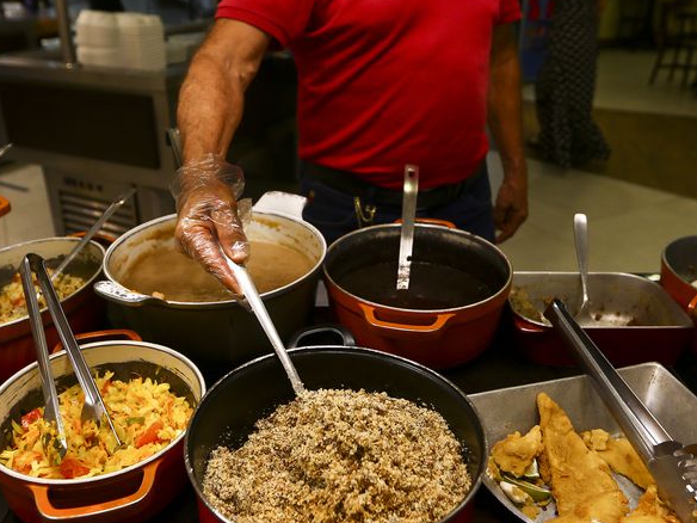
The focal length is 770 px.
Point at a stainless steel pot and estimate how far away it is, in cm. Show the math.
Pixel: (211, 318)
Edges: (109, 305), (315, 282)
Apparent span = sqrt((315 - 109)^2 + (305 - 282)^2) = 207 px
Actual span ≈ 24.3 cm
Distance = focal length * actual span / apparent span = 770 * 24.3 / 207 = 90.4 cm
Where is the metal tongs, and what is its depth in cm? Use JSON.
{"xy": [655, 447], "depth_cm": 73.0}
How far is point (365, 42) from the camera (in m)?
1.302
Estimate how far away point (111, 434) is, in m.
0.769
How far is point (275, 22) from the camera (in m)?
1.247
